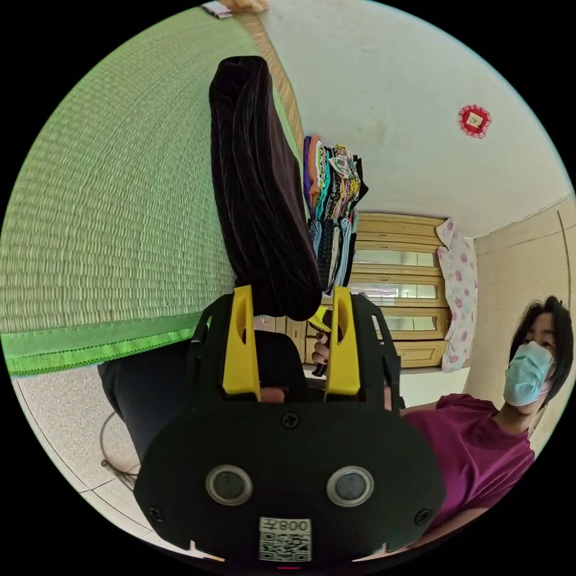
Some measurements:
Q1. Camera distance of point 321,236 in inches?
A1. 42.3 inches

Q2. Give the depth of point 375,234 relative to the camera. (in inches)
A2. 79.8 inches

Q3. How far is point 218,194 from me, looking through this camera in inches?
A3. 8.8 inches

